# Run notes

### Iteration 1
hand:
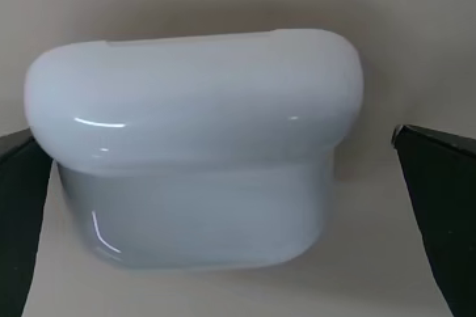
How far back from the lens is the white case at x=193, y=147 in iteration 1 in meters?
0.076 metres

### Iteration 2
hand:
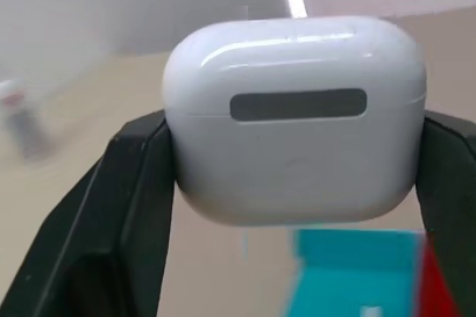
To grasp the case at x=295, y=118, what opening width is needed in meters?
0.048 metres
